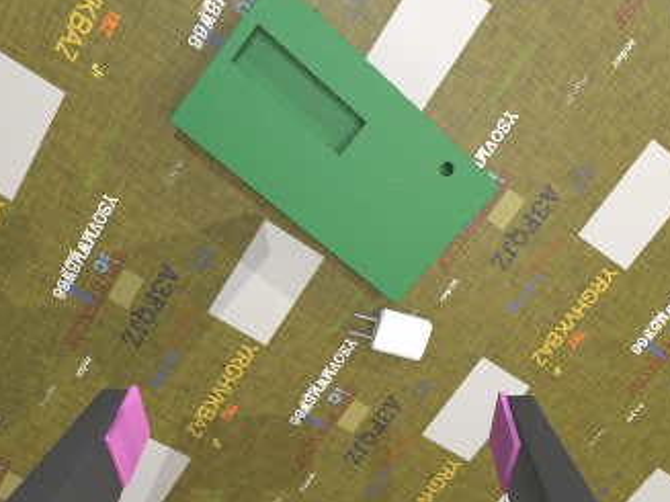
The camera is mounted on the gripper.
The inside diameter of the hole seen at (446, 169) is 0.9cm.
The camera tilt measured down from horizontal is 77°.
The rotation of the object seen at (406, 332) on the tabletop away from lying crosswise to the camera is 17°.
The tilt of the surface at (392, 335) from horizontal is 1°.
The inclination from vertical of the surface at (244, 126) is 90°.
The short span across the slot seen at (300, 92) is 2.4cm.
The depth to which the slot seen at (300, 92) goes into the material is 1.1cm.
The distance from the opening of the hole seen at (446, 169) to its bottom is 1.3cm.
